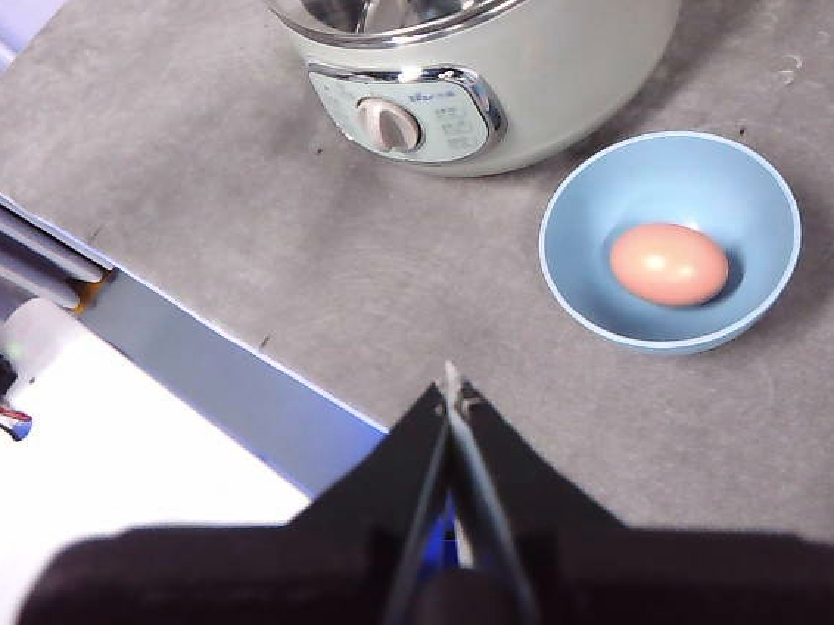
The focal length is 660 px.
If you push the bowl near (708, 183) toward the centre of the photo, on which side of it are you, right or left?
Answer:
right
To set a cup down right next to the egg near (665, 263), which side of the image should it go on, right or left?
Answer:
right
